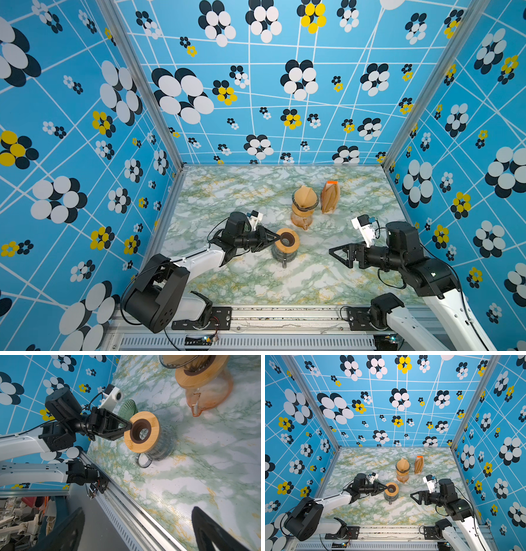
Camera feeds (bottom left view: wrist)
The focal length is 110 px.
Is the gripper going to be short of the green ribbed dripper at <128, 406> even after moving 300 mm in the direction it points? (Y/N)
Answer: Y
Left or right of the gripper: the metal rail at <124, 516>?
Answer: left
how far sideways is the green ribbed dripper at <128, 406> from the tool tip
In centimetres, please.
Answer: left: 3.1 cm
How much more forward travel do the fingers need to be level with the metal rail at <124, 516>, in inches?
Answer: 7.3 in
